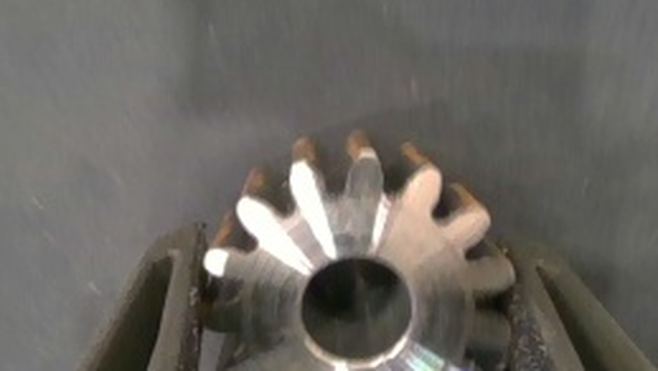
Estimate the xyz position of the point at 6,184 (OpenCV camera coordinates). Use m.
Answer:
(-0.053, 0.000, 0.132)

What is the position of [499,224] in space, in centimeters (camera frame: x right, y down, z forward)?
(2.6, 0.6, 13.1)

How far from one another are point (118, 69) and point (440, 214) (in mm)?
54

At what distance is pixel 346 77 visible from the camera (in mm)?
128

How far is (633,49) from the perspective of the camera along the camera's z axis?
12.7 centimetres

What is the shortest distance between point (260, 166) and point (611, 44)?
55mm

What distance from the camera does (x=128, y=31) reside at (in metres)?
0.13

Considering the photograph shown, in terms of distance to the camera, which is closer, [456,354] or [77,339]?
[456,354]

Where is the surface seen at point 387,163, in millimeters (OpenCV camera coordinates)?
(9, -3, 130)

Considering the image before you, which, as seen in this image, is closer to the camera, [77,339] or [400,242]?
[400,242]

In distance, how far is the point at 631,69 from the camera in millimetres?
127

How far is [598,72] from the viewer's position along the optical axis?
0.417 feet

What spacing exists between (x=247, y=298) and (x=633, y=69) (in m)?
0.07

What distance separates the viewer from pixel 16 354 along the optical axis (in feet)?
0.46

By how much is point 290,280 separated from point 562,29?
0.05m

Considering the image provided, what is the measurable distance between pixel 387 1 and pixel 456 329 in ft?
0.16

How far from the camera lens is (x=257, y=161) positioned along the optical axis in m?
0.13

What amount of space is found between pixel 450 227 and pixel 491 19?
3.3cm

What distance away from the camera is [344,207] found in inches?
4.51

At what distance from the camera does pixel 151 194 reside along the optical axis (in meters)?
0.13
